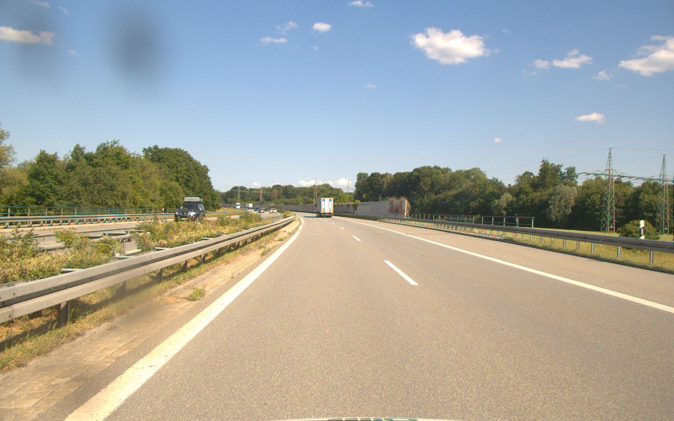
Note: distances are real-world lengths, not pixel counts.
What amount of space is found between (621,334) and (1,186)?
250 ft

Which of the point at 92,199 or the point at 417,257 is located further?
the point at 92,199

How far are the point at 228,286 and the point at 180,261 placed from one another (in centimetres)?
107

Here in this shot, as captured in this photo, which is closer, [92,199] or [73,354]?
[73,354]

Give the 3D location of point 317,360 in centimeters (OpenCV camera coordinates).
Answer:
(-25, 150, 581)

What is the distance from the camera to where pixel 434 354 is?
6093mm

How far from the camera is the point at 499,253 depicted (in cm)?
2057

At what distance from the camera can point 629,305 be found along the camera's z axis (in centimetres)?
935

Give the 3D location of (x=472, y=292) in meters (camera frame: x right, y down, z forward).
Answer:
(2.47, 1.55, 10.81)

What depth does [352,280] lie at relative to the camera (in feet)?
41.4

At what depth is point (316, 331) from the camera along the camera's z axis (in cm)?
723

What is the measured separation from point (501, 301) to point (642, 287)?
3.84 m

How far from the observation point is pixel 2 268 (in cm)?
646

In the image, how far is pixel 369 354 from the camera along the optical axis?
6099mm

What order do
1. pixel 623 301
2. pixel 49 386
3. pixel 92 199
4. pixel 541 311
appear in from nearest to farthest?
1. pixel 49 386
2. pixel 541 311
3. pixel 623 301
4. pixel 92 199

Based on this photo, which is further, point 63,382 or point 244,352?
point 244,352

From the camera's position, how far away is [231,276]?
43.9 feet

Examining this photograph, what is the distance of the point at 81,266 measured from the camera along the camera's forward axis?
24.0 feet

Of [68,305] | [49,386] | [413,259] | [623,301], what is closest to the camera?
[49,386]

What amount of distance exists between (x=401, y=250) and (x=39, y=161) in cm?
6326

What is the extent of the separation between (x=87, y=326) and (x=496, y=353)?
501 centimetres

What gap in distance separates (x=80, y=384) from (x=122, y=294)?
4.04 m

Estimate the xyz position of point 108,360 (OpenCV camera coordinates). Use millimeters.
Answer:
(-2446, 1528, 5937)
